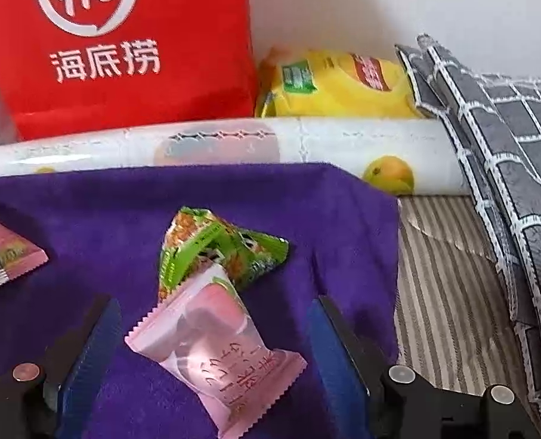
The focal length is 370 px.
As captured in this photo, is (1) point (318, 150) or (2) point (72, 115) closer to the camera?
(1) point (318, 150)

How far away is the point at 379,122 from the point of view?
253 mm

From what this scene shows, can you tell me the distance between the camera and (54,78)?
244 mm

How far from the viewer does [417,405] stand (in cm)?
6.8

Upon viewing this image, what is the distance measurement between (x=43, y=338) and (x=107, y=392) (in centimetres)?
5.4

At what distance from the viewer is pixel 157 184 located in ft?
0.748

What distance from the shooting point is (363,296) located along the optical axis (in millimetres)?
169

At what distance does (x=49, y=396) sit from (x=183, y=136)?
0.198 meters

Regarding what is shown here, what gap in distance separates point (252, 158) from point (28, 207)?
0.168m

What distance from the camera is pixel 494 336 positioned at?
18.3 centimetres

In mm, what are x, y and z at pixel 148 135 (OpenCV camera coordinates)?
(-83, -58, 236)

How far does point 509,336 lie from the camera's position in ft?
0.598

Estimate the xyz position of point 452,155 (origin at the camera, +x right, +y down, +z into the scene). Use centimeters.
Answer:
(13.5, -4.5, 24.4)

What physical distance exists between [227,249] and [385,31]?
30.7 centimetres

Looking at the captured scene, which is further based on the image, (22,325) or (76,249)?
(76,249)

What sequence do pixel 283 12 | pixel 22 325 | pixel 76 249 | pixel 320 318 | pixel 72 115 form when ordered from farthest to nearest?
pixel 283 12 → pixel 72 115 → pixel 76 249 → pixel 22 325 → pixel 320 318

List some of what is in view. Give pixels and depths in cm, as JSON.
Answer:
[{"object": "purple towel", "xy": [99, 213], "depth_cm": 23.2}, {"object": "pink peach packet", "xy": [216, 356], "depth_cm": 14.5}]

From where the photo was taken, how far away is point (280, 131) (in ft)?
0.791
